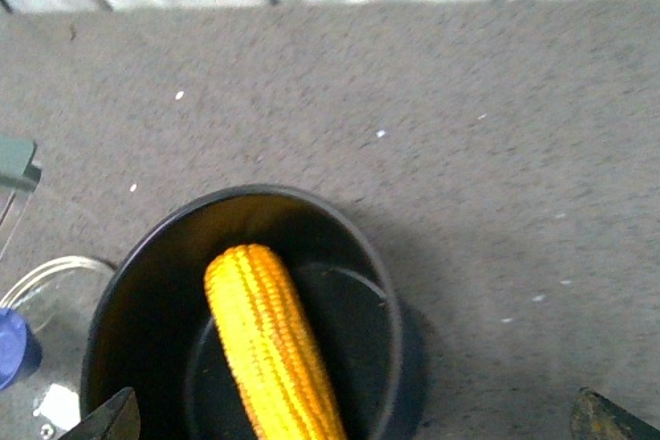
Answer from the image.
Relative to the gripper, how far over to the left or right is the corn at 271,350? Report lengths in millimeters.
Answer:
left by 24
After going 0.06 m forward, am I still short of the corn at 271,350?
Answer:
Yes.
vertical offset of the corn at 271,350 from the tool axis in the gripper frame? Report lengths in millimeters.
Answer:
down by 102
